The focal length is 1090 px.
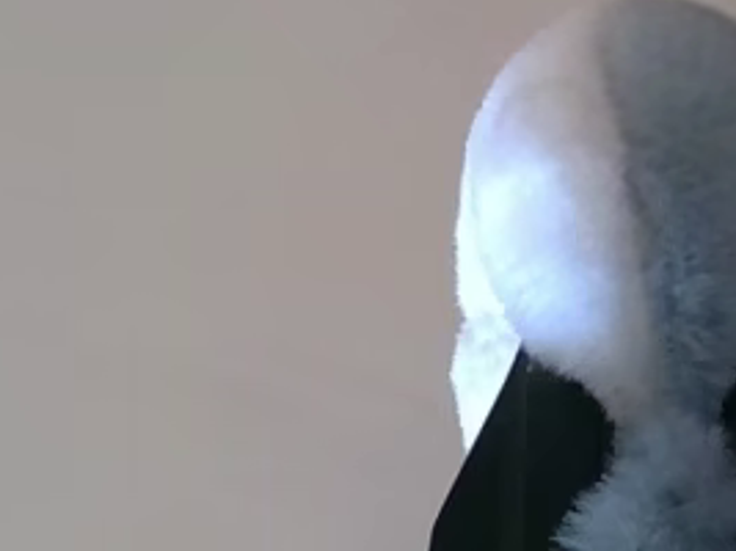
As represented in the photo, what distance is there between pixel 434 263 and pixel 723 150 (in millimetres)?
90

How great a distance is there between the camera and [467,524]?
0.089 m

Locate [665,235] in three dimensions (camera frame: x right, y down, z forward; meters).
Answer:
(0.028, -0.004, 0.101)

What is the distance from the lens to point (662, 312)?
9.9 centimetres

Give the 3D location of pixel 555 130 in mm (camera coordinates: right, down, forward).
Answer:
(19, -15, 111)

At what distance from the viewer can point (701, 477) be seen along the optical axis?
0.285ft

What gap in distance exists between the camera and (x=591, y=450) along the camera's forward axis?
9.4cm

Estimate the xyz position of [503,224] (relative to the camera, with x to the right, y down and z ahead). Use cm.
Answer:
(1.4, -0.5, 11.3)

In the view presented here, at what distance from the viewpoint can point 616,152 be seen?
4.17 inches

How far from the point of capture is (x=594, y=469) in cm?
9.2

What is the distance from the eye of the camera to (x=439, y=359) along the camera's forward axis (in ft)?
0.611

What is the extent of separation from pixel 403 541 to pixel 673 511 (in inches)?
3.82

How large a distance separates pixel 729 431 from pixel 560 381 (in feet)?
0.055

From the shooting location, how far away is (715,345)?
0.323ft

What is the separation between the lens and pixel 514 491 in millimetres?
90
